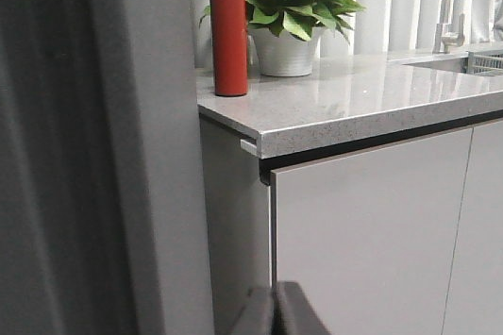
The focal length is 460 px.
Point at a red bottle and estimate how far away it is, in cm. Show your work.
Location: (227, 32)
Opposite edges: (212, 34), (246, 32)
Apparent size = sqrt((246 - 212)^2 + (34 - 32)^2) = 34 px
Physical size ≈ 7.1 cm
Depth = focal length * physical size / apparent size = 460 * 7.1 / 34 = 96.1 cm
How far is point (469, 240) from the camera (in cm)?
110.8
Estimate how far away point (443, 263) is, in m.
1.049
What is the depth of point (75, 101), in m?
0.167
